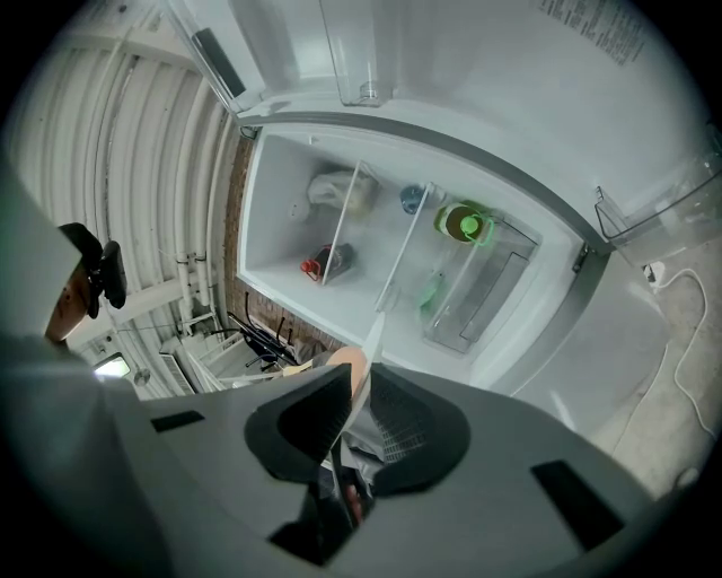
Which is further off, the spot at [406, 130] or the spot at [470, 352]?
spot at [470, 352]
is the spot at [508, 277] further away than 6 inches from cam
(Y/N)
Y
How far away does the spot at [297, 367] sit from the point where this was shot? I need it in inches. Number only.
27.3
Compute the norm of the vector from the spot at [411, 139] to the spot at [406, 130]. I need it in inches. Number only.
0.6
Tell me how far it is between the spot at [366, 161] and the spot at [508, 277]. I need it in inches. Number only.
18.7
For this photo, is the spot at [411, 139] or the spot at [366, 161] closer to the camera?
spot at [411, 139]
Give the depth of the spot at [390, 332] relative to the camera. I need it in inches. Number only.
18.8
